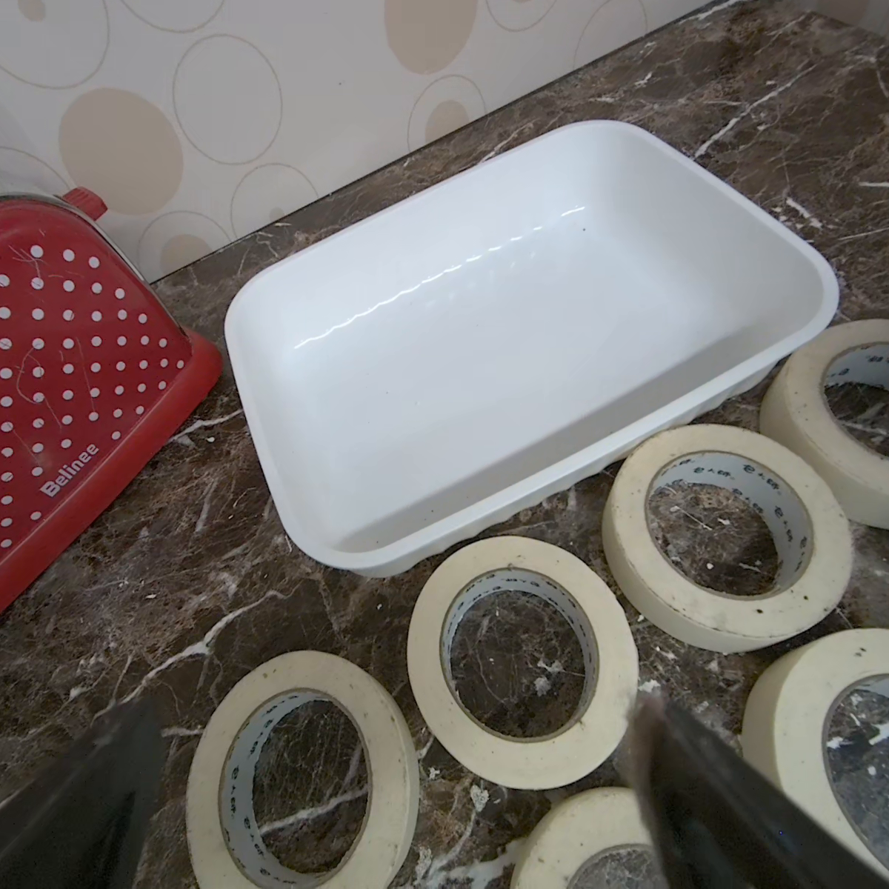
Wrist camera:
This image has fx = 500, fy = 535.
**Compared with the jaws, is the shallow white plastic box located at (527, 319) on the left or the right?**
Right, that's it.

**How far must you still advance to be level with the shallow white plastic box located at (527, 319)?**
Close to 337 millimetres.

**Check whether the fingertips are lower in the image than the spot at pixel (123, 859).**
No.

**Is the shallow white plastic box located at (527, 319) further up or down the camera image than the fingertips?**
The shallow white plastic box located at (527, 319) is further up in the camera image.

